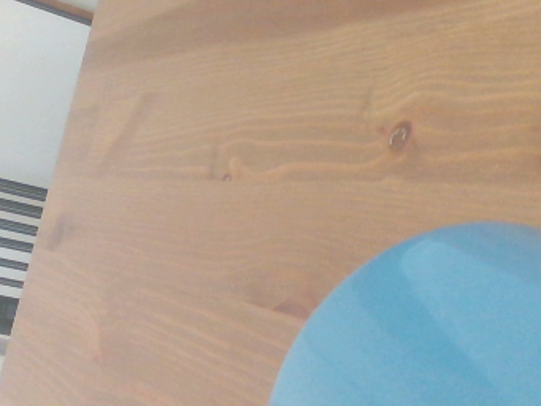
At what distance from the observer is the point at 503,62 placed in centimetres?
26.2

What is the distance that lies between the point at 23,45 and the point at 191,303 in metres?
1.944

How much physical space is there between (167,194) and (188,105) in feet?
0.142

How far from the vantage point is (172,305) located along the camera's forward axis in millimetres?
408

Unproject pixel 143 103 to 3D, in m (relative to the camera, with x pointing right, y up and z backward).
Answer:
(-0.067, 0.052, -0.500)

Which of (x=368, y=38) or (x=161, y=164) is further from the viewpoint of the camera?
(x=161, y=164)

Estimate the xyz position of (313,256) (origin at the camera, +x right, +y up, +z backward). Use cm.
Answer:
(1.4, -1.7, -32.0)

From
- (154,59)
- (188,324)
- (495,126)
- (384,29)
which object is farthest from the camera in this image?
(154,59)

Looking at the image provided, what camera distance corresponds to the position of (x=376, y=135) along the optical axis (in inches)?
12.01

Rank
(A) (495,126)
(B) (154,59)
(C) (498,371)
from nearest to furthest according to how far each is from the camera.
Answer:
(C) (498,371), (A) (495,126), (B) (154,59)

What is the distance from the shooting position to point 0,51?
7.178ft

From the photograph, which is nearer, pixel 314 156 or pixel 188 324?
pixel 314 156

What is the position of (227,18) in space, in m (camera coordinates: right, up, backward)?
(-0.019, 0.084, -0.432)

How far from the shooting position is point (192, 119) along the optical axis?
1.435 feet

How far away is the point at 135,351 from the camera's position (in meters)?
0.431

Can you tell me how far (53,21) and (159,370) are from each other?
6.438 ft

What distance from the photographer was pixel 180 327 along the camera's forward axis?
39.6 cm

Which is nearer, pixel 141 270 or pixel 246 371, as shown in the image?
pixel 246 371

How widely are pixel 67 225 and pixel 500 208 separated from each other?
36.0 centimetres

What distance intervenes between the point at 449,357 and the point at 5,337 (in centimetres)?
186.1

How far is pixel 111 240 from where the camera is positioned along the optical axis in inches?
19.40

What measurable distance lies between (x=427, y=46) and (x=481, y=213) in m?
0.063

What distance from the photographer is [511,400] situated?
0.123 m
